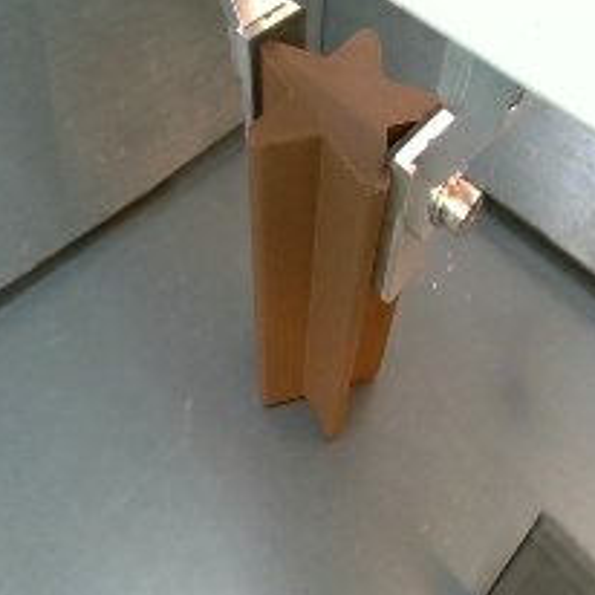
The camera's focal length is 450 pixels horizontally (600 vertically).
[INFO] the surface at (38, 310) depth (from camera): 20.9cm
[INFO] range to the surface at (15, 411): 18.5cm
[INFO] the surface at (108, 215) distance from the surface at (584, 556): 22.4cm
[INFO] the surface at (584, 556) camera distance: 13.3cm
